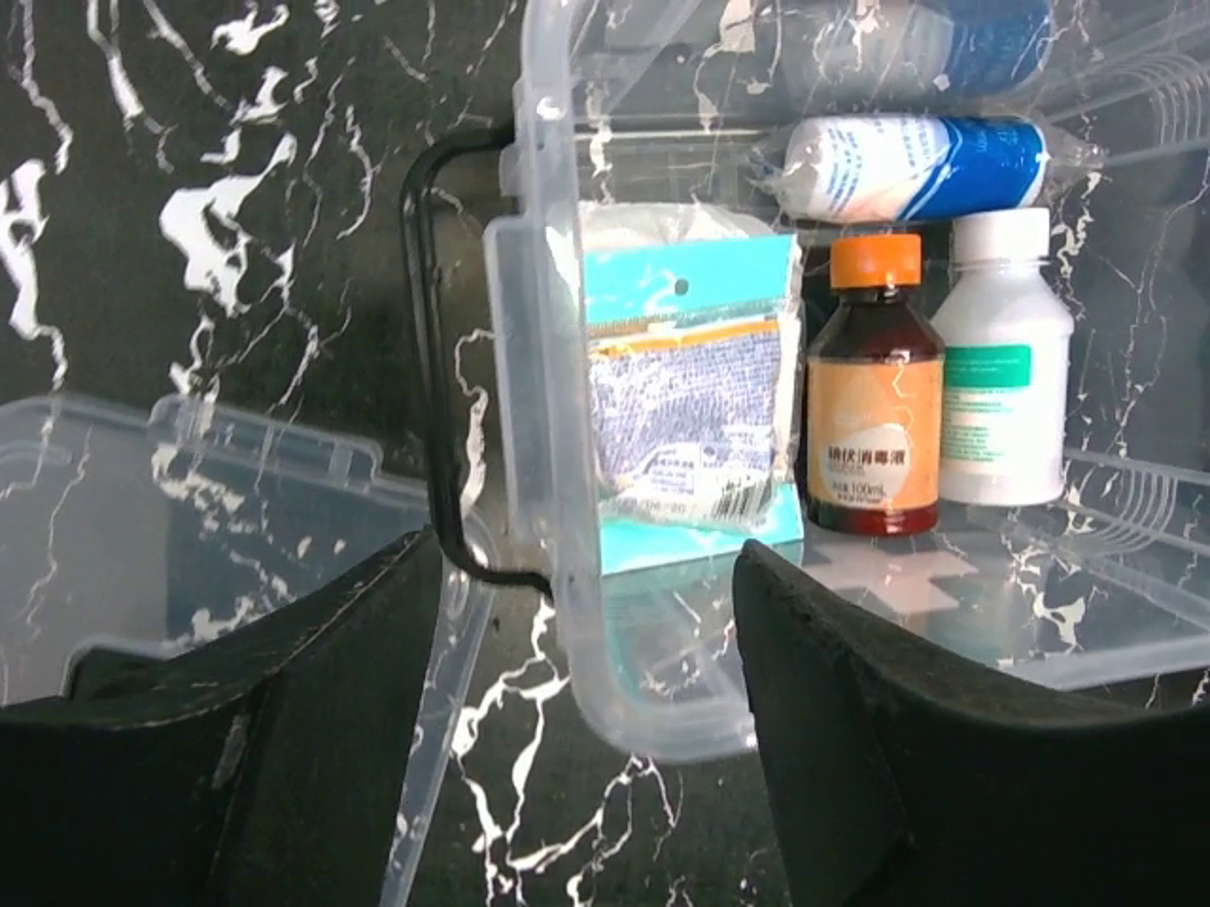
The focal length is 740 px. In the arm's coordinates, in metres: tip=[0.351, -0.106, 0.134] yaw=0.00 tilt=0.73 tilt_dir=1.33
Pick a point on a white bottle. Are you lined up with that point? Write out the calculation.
White bottle: pixel (1006, 329)
Spot straight below the gripper: (581, 551)
Offset right in the picture ≈ 0.156 m
Offset up in the picture ≈ 0.045 m
Picture right, in the arm's axes = (cos(yaw), sin(yaw)) = (cos(0.00), sin(0.00)) = (1.000, 0.000)
Picture up, in the arm's axes = (-sin(yaw), cos(yaw)) = (0.000, 1.000)
Move = offset right × picture right + offset up × picture up = 0.156 × (1.000, 0.000) + 0.045 × (0.000, 1.000) = (0.156, 0.045) m
Target = tip + move = (0.351, -0.106) + (0.156, 0.045) = (0.507, -0.061) m
Distance to move = √(0.156² + 0.045²) = 0.162 m
Lined up (within 0.02 m)? 0.162 ≥ 0.02, so no
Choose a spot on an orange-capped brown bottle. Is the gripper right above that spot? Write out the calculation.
Orange-capped brown bottle: pixel (872, 416)
Spot straight below the gripper: (581, 551)
Offset right in the picture ≈ 0.110 m
Offset up in the picture ≈ 0.017 m
Picture right, in the arm's axes = (cos(yaw), sin(yaw)) = (cos(0.00), sin(0.00)) = (1.000, 0.000)
Picture up, in the arm's axes = (-sin(yaw), cos(yaw)) = (0.000, 1.000)
Move = offset right × picture right + offset up × picture up = 0.110 × (1.000, 0.000) + 0.017 × (0.000, 1.000) = (0.110, 0.017) m
Target = tip + move = (0.351, -0.106) + (0.110, 0.017) = (0.461, -0.089) m
Distance to move = √(0.110² + 0.017²) = 0.111 m
Lined up (within 0.02 m)? 0.111 ≥ 0.02, so no
